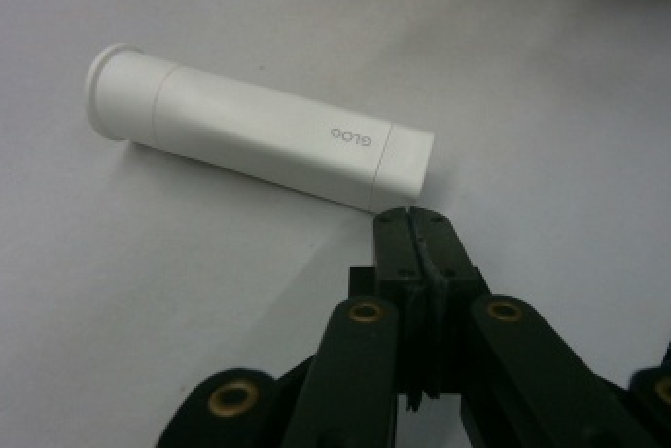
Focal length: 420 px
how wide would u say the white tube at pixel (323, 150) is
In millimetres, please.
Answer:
24 mm
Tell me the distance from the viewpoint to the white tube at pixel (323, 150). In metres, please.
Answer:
0.103 m
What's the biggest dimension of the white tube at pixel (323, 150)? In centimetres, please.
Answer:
8.8 cm
